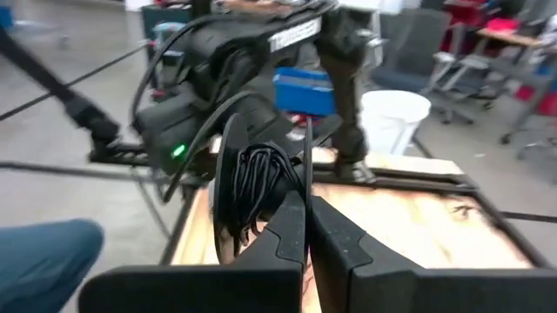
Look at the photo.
1. Estimate the camera's range to the spot at pixel (30, 113). Use m. Leave out the unit.
2.33
2. Is it the spot at pixel (431, 39) or the spot at pixel (500, 201) that's farther from the camera?
spot at pixel (431, 39)
3. Is the spot at pixel (290, 90) or is the spot at pixel (311, 217) the farther one from the camera?
spot at pixel (290, 90)
4. From this vantage point, how far off is the spot at pixel (3, 165)? Use m. Leave out the unit.
1.77
5. What's the range from the camera to the spot at pixel (374, 96)? Use m. Leave out the unit.
1.91
